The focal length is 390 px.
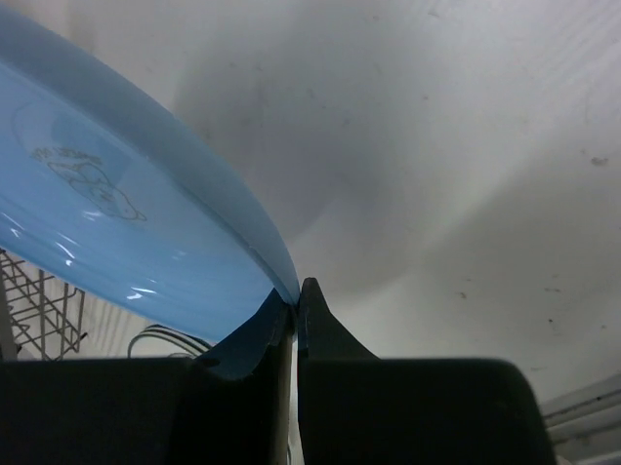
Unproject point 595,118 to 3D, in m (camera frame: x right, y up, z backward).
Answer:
(0.107, 0.043, -0.143)

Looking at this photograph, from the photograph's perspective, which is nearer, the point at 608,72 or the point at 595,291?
the point at 608,72

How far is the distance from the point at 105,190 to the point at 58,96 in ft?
0.268

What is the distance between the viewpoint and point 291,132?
21.6 centimetres

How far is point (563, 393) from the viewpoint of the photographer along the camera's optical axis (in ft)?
0.644

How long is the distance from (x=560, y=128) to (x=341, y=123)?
0.097m

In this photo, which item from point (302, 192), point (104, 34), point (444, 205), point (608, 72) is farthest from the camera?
point (104, 34)

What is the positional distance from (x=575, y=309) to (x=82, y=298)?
509 millimetres

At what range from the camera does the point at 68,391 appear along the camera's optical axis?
3.2cm

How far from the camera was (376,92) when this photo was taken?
18.2 cm

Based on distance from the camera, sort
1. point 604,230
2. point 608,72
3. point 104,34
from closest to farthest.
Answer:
1. point 608,72
2. point 604,230
3. point 104,34

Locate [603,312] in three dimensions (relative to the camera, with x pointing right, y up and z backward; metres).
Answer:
(0.132, -0.036, -0.170)

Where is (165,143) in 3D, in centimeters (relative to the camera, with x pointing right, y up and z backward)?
(-3.3, 2.0, -8.8)

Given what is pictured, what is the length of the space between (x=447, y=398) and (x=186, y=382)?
0.022 meters

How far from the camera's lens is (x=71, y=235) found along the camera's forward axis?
0.593ft

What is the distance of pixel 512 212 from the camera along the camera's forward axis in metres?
0.172

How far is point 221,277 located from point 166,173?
9.3 centimetres

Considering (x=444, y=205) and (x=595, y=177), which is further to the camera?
(x=444, y=205)

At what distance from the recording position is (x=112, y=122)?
0.080 m

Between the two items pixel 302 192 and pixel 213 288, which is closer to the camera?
pixel 213 288

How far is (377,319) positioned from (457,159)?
0.370ft

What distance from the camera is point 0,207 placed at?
172mm

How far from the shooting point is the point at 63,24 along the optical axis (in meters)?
0.278
